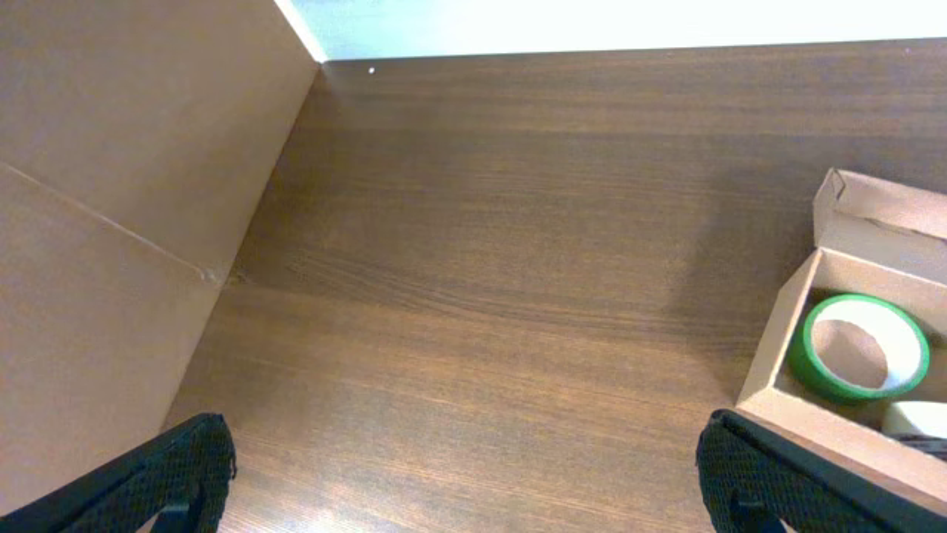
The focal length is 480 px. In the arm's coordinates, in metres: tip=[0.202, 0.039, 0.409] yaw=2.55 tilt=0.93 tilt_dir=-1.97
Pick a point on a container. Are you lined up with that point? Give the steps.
Container: pixel (783, 333)
Spot straight below the gripper: (576, 486)
Error right in the picture ≈ 0.186 m
Error up in the picture ≈ 0.118 m
Picture right, in the arm's axes = (cos(yaw), sin(yaw)) = (cos(2.55), sin(2.55)) = (-0.830, 0.558)
Picture up, in the arm's axes = (-sin(yaw), cos(yaw)) = (-0.558, -0.830)
Move = error right × picture right + error up × picture up = 0.186 × (-0.830, 0.558) + 0.118 × (-0.558, -0.830) = (-0.220, 0.006) m
New position = tip + move = (0.202, 0.039) + (-0.220, 0.006) = (-0.018, 0.045) m
Length of the move = √((-0.220)² + 0.006²) = 0.220 m
Lined up (within 0.02 m)? 0.220 ≥ 0.02, so no
